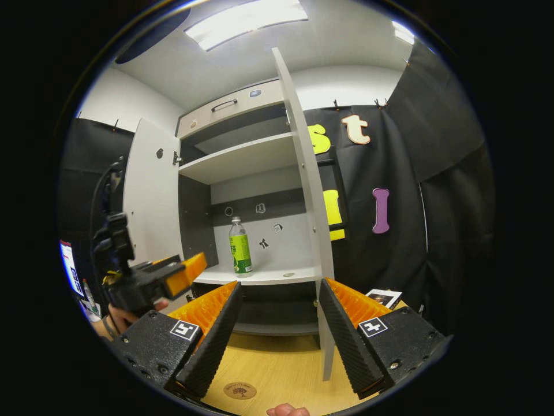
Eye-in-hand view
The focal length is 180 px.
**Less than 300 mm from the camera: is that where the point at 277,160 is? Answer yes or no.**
No.

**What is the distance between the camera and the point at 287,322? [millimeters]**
459 mm.

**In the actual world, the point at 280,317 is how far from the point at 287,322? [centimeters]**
5.0 cm.

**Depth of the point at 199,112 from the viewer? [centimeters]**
59.2 cm.

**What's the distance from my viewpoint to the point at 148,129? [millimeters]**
403 mm.

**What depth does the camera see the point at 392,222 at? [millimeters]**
830 mm.

